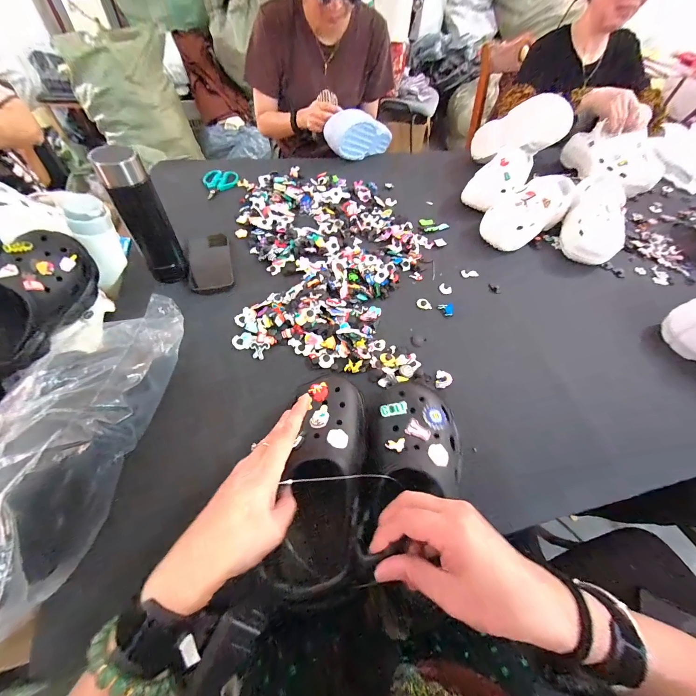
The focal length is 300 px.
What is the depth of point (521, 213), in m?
0.640
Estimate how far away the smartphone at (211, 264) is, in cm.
61.7
